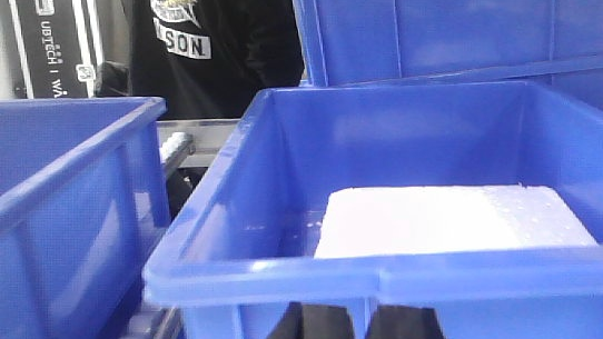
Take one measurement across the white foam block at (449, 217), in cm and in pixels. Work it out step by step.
Actual size ≈ 23.7 cm
Endpoints: (321, 224), (572, 212)
Size in the image = sqrt((572 - 321)^2 + (224 - 212)^2) = 251 px
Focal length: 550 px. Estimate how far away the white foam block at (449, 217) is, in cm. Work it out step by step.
Depth = focal length * actual size / size in the image = 550 * 23.7 / 251 = 51.9 cm
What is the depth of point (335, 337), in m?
0.104
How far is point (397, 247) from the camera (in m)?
0.473
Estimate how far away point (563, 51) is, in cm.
67.3
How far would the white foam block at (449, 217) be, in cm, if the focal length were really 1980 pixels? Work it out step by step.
Depth = focal length * actual size / size in the image = 1980 * 23.7 / 251 = 187.0 cm
